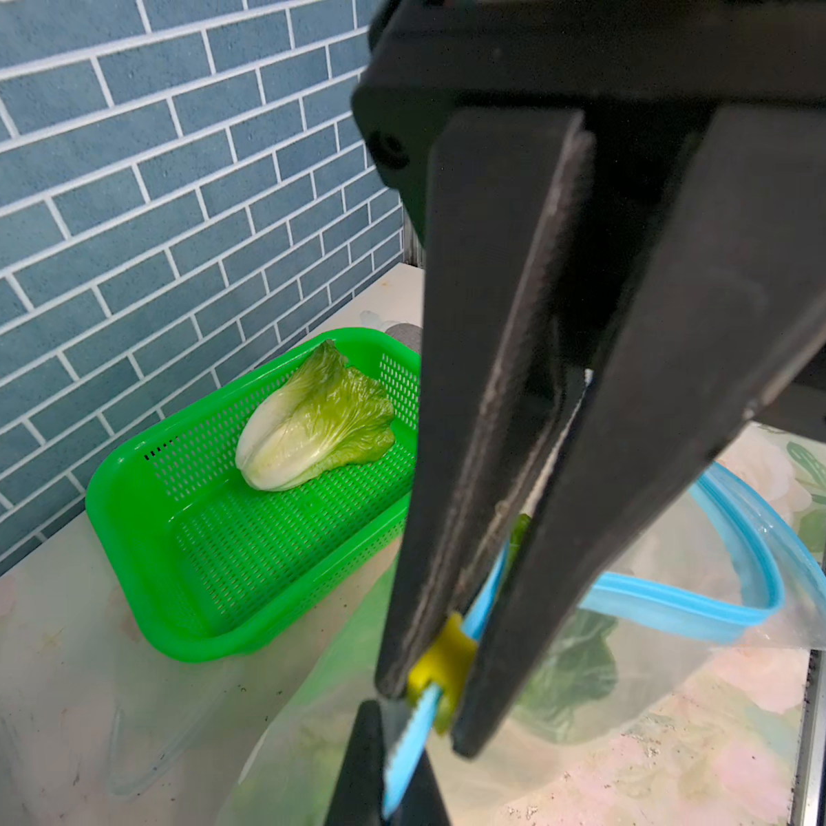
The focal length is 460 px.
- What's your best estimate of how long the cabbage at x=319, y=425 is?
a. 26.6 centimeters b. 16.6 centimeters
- b
